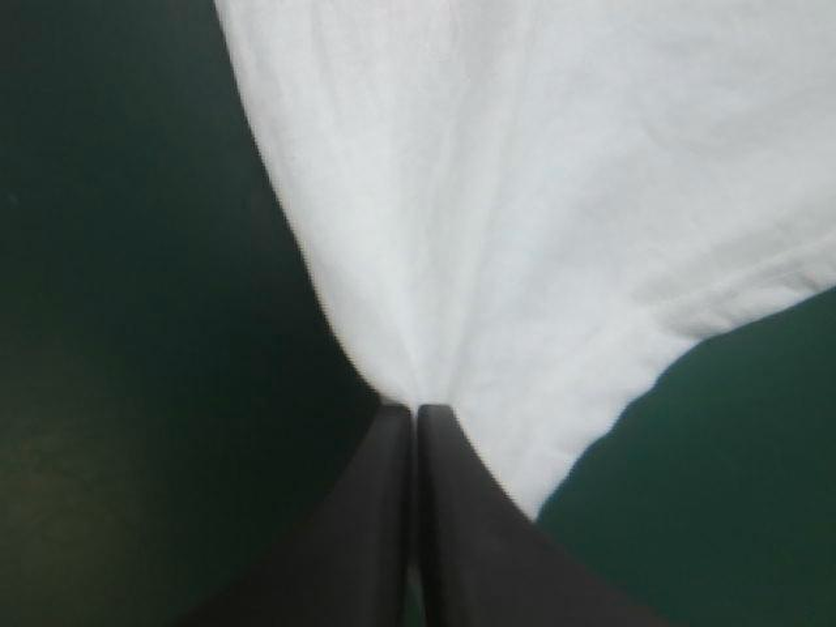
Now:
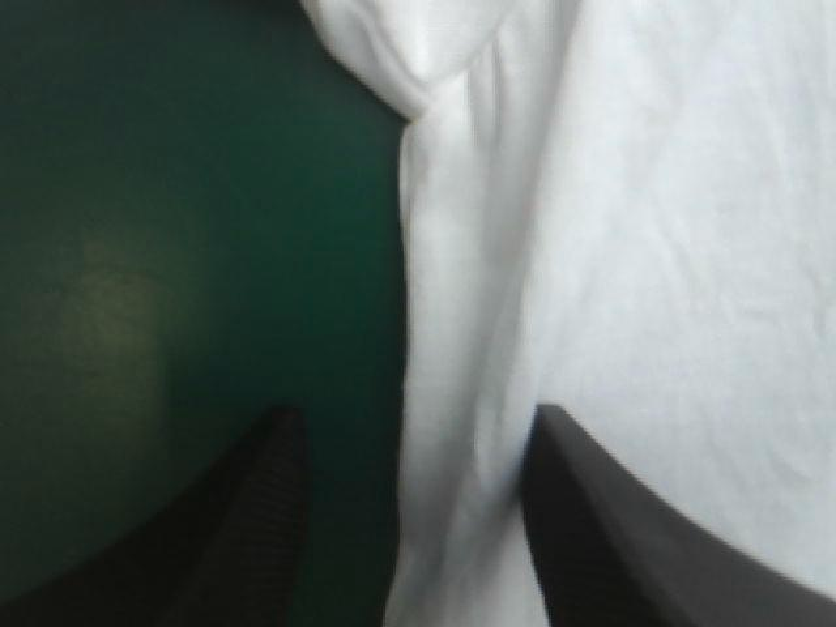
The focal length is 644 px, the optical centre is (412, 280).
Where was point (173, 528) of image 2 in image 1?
on the gripper
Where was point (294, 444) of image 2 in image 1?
on the gripper
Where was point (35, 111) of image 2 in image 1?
out of view
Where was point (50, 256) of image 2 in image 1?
out of view
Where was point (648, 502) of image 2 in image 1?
on the gripper
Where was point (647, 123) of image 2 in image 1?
out of view
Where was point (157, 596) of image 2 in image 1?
on the gripper
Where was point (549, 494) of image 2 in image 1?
on the gripper
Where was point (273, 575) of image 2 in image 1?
on the gripper
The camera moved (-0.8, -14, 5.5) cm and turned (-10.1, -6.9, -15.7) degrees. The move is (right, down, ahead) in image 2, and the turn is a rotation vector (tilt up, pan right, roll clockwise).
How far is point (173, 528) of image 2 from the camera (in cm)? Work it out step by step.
Match in image 1: it moves with the camera, so can't triangulate
Depth by eye ≈ 7.7 cm
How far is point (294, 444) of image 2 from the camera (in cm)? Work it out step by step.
Match in image 1: it moves with the camera, so can't triangulate
Depth by eye ≈ 10.6 cm
